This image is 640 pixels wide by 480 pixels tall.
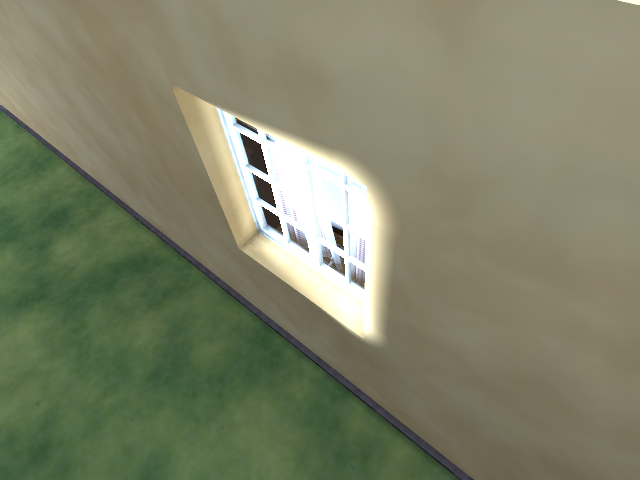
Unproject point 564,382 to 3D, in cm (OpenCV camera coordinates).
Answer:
(79.5, 46.3, 133.6)

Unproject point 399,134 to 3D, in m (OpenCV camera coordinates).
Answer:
(0.209, -0.277, 1.079)

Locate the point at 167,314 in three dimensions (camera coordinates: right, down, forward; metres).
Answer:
(-1.406, 0.687, 3.788)

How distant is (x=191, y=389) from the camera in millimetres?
3362

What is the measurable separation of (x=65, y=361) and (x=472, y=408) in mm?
3381

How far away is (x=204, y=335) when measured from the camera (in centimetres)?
363.5

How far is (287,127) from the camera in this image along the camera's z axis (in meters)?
1.408

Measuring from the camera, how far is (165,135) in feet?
7.416

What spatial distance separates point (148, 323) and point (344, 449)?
6.709 ft

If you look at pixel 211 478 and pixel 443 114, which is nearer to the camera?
pixel 443 114

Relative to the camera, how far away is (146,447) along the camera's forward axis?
10.265 feet

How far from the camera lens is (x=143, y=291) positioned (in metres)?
3.955

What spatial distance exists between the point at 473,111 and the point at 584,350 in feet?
2.552

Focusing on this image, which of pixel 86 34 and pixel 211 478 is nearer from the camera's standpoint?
pixel 86 34

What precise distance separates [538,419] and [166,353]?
2943mm

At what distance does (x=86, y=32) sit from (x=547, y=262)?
225.7cm

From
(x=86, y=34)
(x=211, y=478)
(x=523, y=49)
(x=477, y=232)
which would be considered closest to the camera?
(x=523, y=49)

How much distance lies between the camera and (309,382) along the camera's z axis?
10.893ft

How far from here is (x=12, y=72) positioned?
3863 mm

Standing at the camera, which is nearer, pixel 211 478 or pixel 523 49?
pixel 523 49

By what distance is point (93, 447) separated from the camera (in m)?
3.159

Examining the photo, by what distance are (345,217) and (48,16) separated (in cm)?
195.0

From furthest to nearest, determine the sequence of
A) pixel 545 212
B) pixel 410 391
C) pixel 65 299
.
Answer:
1. pixel 65 299
2. pixel 410 391
3. pixel 545 212
